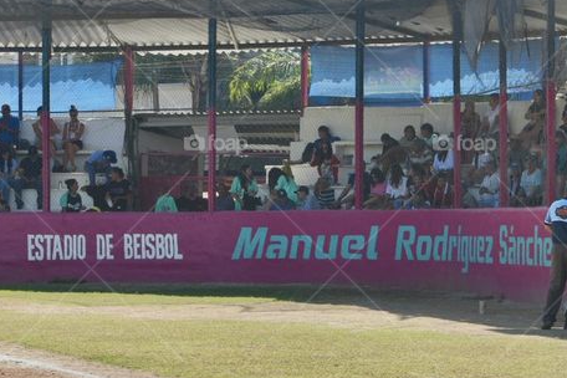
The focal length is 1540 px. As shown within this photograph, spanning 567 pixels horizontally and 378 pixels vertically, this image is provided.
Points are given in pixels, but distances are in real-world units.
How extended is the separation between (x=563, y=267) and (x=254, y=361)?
6492 millimetres

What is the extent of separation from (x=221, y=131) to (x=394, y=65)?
608 centimetres

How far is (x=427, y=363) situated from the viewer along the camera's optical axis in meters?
15.5

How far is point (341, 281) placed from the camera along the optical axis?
30491 mm

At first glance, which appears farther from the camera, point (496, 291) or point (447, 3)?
point (447, 3)

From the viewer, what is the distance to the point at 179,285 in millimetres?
31268

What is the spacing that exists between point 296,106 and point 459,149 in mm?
17684

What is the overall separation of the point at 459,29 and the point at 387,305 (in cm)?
900

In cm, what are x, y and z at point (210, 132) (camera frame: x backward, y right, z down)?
(-3119, -148, -115)

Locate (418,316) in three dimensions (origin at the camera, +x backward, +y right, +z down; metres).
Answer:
(-23.47, 2.04, 1.93)

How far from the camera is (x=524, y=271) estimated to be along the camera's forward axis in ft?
85.0

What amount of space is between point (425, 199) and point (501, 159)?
2.80 metres

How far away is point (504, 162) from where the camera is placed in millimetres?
28461

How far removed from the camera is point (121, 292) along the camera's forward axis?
29.6 m

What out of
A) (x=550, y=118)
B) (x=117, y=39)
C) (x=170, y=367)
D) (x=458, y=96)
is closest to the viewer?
(x=170, y=367)

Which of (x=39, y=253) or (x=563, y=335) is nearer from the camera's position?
(x=563, y=335)

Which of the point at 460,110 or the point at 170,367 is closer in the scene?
the point at 170,367

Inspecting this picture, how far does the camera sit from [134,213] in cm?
3155

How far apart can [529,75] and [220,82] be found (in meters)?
28.1

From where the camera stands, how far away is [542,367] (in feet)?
49.6

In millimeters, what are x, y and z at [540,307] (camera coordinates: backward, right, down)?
(-24893, 4102, 1899)

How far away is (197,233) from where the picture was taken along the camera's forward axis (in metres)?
31.6

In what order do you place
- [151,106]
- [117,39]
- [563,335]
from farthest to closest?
[151,106] > [117,39] > [563,335]
